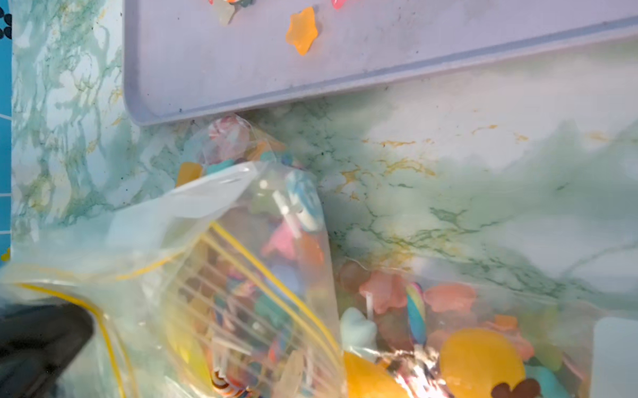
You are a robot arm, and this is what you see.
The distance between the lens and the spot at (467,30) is 152 mm.
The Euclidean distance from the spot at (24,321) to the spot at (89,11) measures 370 mm.
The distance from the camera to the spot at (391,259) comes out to 170 mm.
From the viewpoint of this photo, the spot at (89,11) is 382 mm away.
